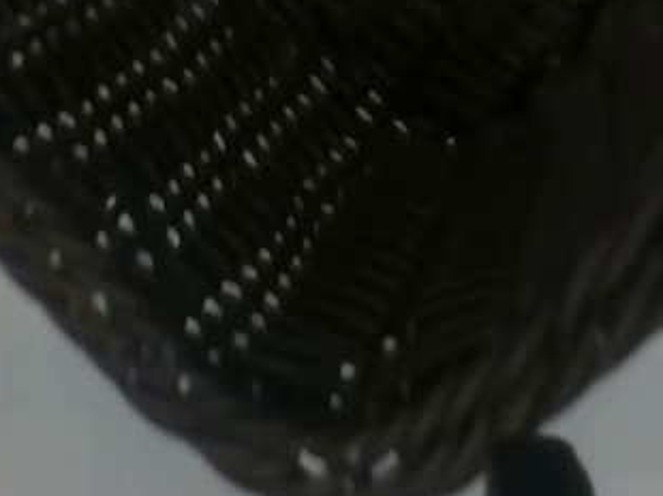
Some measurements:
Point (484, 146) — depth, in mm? 271
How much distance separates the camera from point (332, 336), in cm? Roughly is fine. 22
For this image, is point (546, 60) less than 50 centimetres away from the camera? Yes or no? yes
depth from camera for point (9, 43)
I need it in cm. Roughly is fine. 23
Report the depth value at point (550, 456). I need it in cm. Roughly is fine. 12
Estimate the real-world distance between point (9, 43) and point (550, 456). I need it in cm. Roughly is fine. 15
